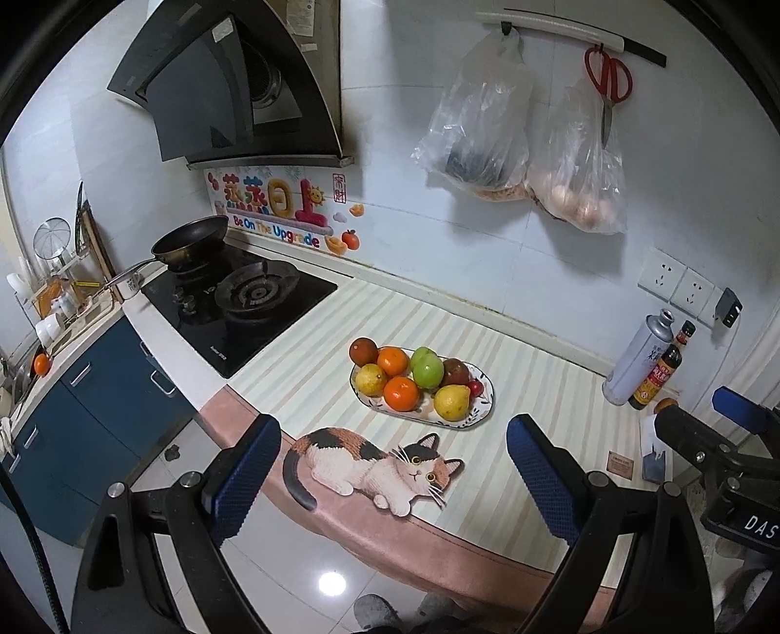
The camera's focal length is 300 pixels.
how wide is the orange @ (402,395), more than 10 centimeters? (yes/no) No.
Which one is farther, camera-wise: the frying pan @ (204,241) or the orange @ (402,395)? frying pan
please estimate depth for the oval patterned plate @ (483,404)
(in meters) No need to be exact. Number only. 0.53
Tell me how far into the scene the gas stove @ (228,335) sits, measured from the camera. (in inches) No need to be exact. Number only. 26
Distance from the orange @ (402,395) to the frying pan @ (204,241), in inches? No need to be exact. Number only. 31
